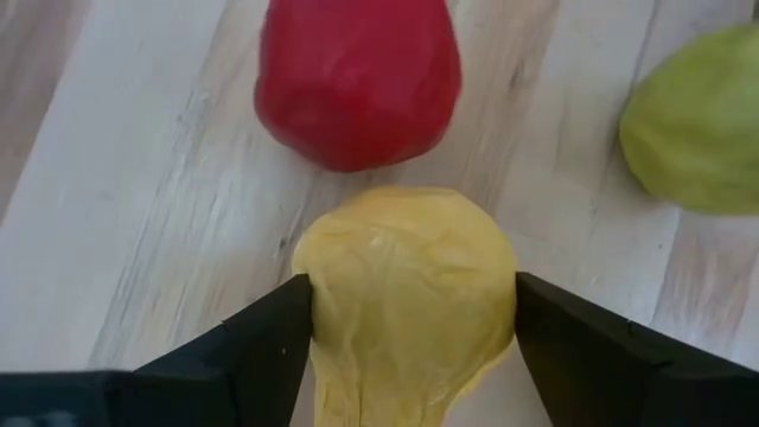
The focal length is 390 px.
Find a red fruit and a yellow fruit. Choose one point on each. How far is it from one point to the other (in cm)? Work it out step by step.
Red fruit: at (355, 77), depth ≈ 9.8 cm
Yellow fruit: at (409, 297), depth ≈ 9.3 cm
Gap across the image ≈ 5.7 cm
Depth gap = 9.8 − 9.3 = 0.5 cm
Total distance = √(gap across the image² + depth gap²) = √(5.7² + 0.5²) = 5.7 cm
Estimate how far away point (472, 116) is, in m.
0.158
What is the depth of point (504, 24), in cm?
15.9
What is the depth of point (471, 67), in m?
0.157
